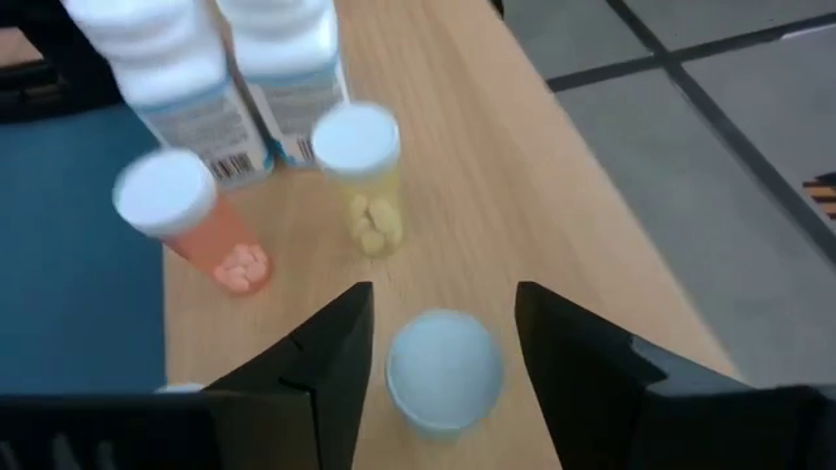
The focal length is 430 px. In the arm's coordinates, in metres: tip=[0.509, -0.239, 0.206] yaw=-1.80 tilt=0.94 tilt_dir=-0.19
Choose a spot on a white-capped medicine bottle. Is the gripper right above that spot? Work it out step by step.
White-capped medicine bottle: pixel (154, 38)
Going straight down, the gripper lands at: (452, 362)
Gap right in the picture: about -0.094 m
Gap up in the picture: about 0.082 m
Picture right, in the arm's axes = (cos(yaw), sin(yaw)) = (cos(-1.80), sin(-1.80)) = (-0.227, -0.974)
Picture up, in the arm's axes = (-sin(yaw), cos(yaw)) = (0.974, -0.227)
Move = gap right * picture right + gap up * picture up = -0.094 * (-0.227, -0.974) + 0.082 * (0.974, -0.227) = (0.101, 0.073) m
Goal = tip + move = (0.509, -0.239) + (0.101, 0.073) = (0.610, -0.166) m
Distance to move = sqrt(0.101^2 + 0.073^2) = 0.125 m
Lined up (within 0.02 m)? 0.125 >= 0.02, so no
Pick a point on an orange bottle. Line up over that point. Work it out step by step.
Orange bottle: pixel (170, 203)
Going straight down, the gripper lands at: (452, 362)
Gap right in the picture: about -0.079 m
Gap up in the picture: about 0.027 m
Picture right, in the arm's axes = (cos(yaw), sin(yaw)) = (cos(-1.80), sin(-1.80)) = (-0.227, -0.974)
Picture up, in the arm's axes = (-sin(yaw), cos(yaw)) = (0.974, -0.227)
Move = gap right * picture right + gap up * picture up = -0.079 * (-0.227, -0.974) + 0.027 * (0.974, -0.227) = (0.044, 0.071) m
Goal = tip + move = (0.509, -0.239) + (0.044, 0.071) = (0.553, -0.168) m
Distance to move = sqrt(0.044^2 + 0.071^2) = 0.084 m
Lined up before moving (within 0.02 m)? 0.084 >= 0.02, so no
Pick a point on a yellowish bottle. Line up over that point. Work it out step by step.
Yellowish bottle: pixel (355, 136)
Going straight down, the gripper lands at: (452, 362)
Gap right in the picture: about -0.028 m
Gap up in the picture: about 0.050 m
Picture right, in the arm's axes = (cos(yaw), sin(yaw)) = (cos(-1.80), sin(-1.80)) = (-0.227, -0.974)
Picture up, in the arm's axes = (-sin(yaw), cos(yaw)) = (0.974, -0.227)
Move = gap right * picture right + gap up * picture up = -0.028 * (-0.227, -0.974) + 0.050 * (0.974, -0.227) = (0.055, 0.016) m
Goal = tip + move = (0.509, -0.239) + (0.055, 0.016) = (0.564, -0.223) m
Distance to move = sqrt(0.055^2 + 0.016^2) = 0.057 m
Lined up before moving (within 0.02 m)? 0.057 >= 0.02, so no
